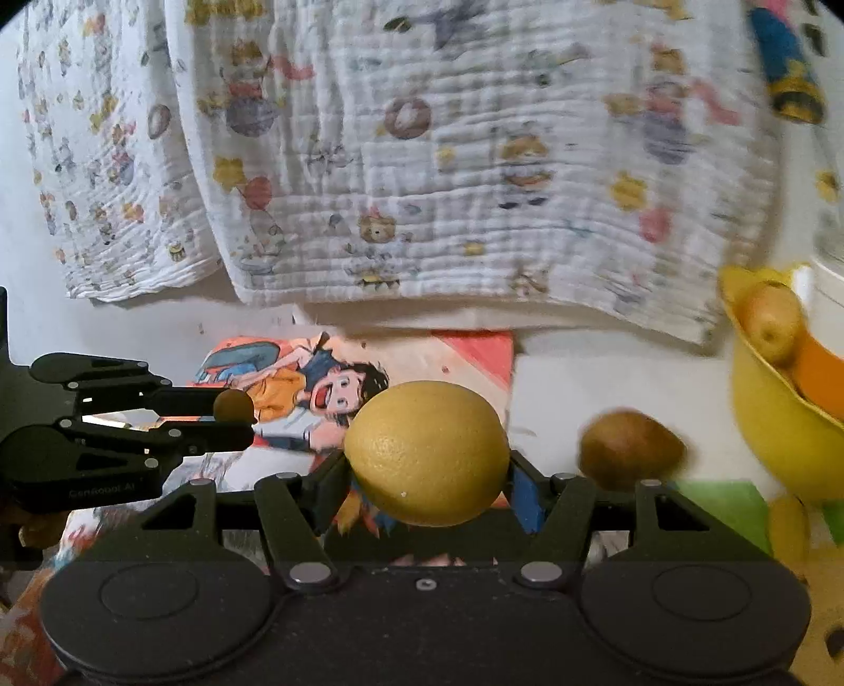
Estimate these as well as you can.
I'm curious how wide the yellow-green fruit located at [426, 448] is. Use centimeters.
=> 5.0 centimeters
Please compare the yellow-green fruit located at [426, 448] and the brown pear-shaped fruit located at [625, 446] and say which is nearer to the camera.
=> the yellow-green fruit
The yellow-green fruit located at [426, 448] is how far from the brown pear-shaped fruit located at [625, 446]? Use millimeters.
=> 150 millimeters
